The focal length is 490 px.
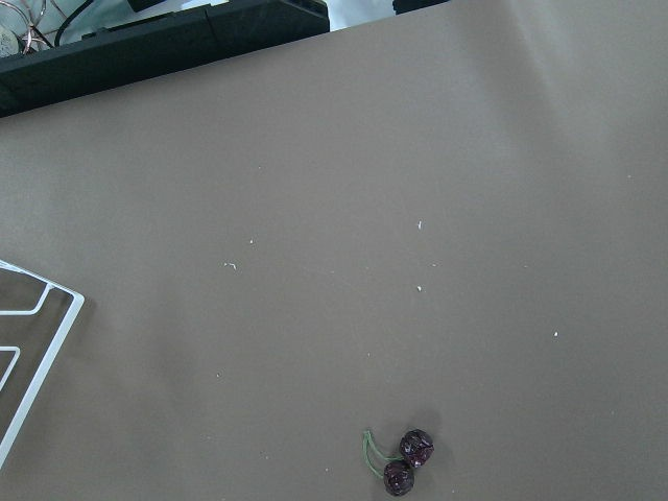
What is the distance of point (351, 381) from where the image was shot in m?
0.394

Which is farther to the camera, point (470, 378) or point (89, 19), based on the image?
point (89, 19)

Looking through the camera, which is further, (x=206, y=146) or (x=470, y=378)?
(x=206, y=146)

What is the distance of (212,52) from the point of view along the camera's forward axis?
44.5 cm

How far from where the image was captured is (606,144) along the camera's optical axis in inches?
16.99

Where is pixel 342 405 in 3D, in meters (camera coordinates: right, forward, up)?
(0.007, 0.390, -0.122)

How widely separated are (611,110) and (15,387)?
0.564 meters

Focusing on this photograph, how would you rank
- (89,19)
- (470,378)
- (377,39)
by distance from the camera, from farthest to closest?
(89,19), (377,39), (470,378)

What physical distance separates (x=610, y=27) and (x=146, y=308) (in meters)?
0.493

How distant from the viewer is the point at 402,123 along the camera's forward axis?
1.438ft

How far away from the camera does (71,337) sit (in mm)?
404

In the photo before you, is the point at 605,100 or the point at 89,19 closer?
the point at 605,100

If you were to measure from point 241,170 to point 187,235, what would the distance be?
7.4 cm

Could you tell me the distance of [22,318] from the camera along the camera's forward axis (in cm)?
40.3

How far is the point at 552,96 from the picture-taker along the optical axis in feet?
1.449

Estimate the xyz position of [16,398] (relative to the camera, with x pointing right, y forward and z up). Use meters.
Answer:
(-0.257, 0.390, -0.117)

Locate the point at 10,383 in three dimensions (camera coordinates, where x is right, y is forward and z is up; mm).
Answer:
(-262, 392, -106)

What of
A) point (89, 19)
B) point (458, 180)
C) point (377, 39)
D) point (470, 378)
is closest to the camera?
point (470, 378)

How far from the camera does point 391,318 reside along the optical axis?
403mm

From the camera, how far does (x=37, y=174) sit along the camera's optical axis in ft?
1.421

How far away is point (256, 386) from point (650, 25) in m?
0.489

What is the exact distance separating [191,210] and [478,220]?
0.249m

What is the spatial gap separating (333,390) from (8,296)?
28.3 centimetres
